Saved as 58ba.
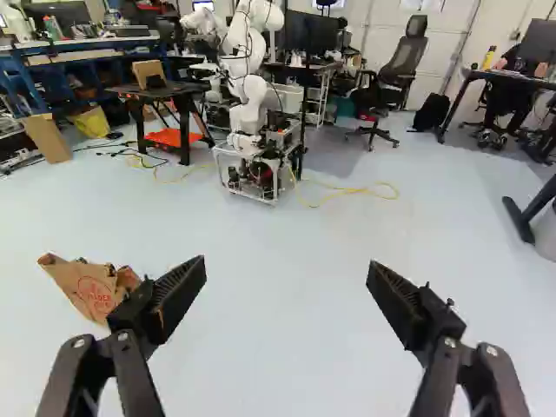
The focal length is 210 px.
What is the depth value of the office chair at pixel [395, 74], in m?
2.17 m

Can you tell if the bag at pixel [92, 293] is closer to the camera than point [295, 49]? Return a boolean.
True

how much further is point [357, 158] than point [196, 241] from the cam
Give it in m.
0.96 m

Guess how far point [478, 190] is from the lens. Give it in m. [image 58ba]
1.83 m

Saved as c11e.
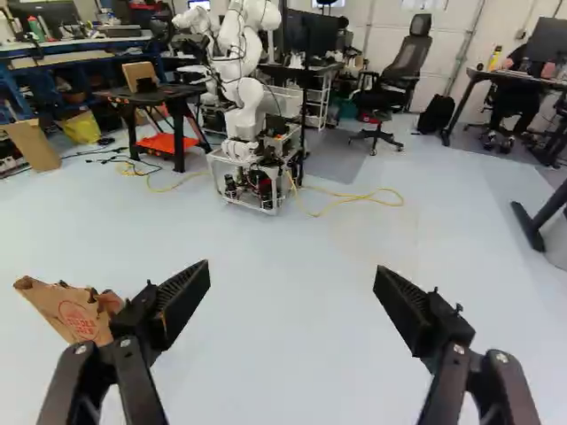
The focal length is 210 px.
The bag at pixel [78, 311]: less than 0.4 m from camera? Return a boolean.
False

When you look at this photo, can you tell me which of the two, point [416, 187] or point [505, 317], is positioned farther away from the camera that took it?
Point [416, 187]

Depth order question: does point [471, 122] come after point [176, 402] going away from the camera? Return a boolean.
True

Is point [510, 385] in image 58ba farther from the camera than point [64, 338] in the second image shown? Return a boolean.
False

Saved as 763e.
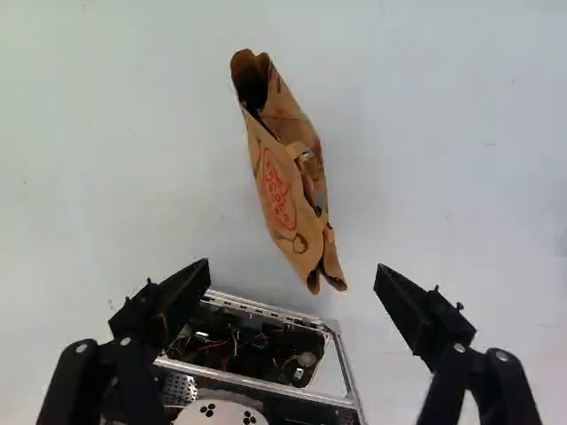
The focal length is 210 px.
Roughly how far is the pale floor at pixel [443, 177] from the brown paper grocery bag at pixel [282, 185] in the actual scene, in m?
0.53 m

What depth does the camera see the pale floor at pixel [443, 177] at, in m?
0.63 m

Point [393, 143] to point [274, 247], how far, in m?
0.48 m

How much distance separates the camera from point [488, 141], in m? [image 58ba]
2.72 m

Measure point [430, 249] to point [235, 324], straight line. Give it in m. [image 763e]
0.67 m

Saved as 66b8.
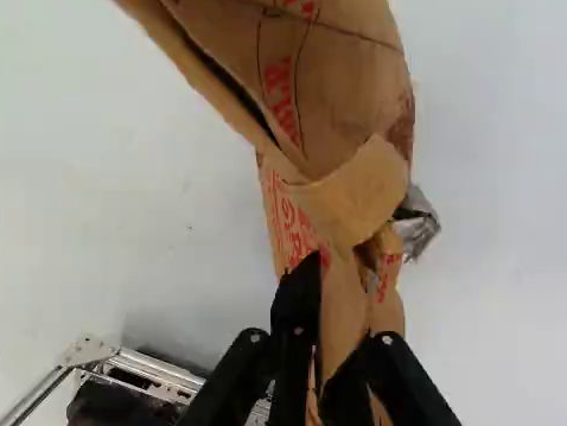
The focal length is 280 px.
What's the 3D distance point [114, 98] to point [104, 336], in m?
0.43 m

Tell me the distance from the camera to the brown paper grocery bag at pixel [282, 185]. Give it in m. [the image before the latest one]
0.40 m

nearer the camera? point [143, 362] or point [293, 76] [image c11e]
Point [143, 362]

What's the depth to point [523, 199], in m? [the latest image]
0.37 m

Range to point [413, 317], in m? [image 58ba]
0.12 m

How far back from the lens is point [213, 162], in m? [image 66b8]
0.43 m

